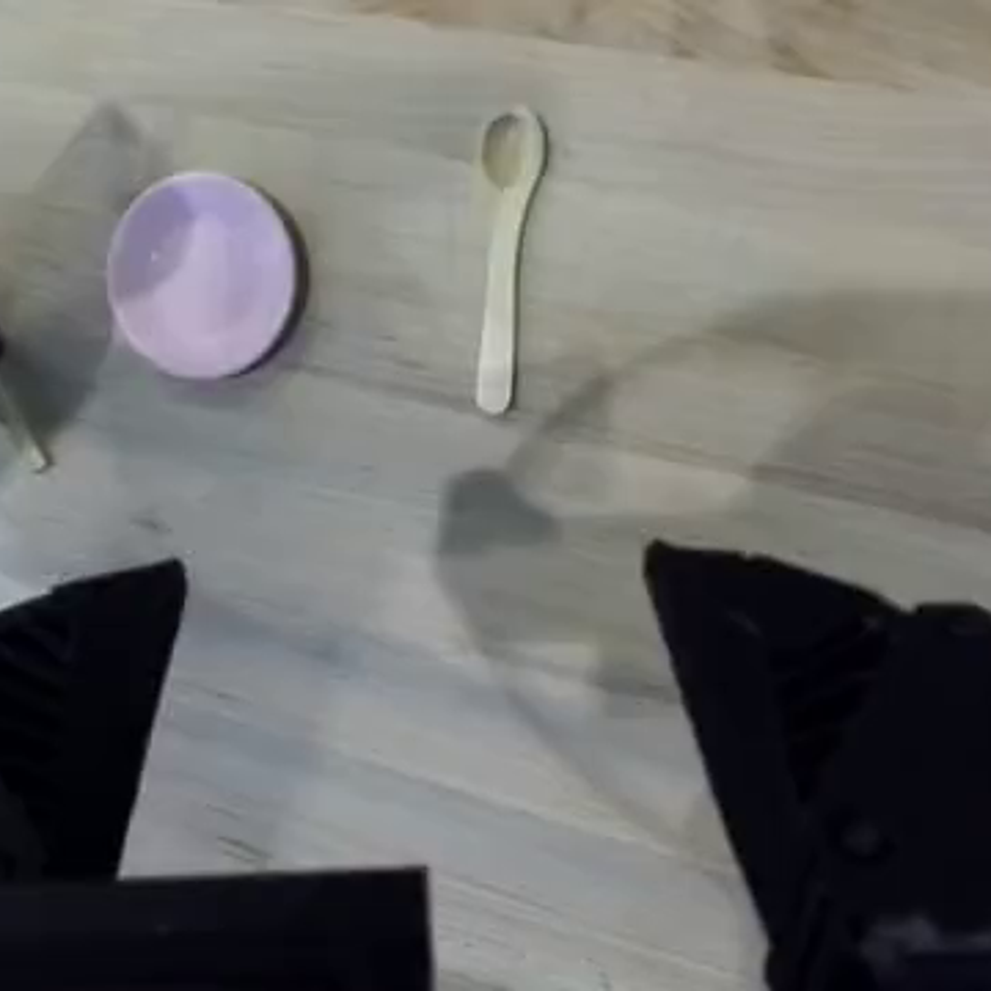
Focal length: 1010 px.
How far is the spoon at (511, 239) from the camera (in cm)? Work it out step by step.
Physical size ~ 10.6 cm
Edge pixels: (510, 406), (513, 111)
Size in pixels = sqrt((513 - 510)**2 + (406 - 111)**2) = 295 px
Distance = focal length * physical size / size in pixels = 1010 * 10.6 / 295 = 36.3 cm
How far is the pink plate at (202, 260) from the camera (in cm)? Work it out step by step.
Physical size ~ 7.8 cm
Edge pixels: (203, 174), (203, 378)
Size in pixels = 378 - 174 = 204 px
Distance = focal length * physical size / size in pixels = 1010 * 7.8 / 204 = 38.6 cm
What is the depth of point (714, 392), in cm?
35.7
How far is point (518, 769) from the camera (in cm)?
39.1
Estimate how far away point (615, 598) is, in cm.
37.4
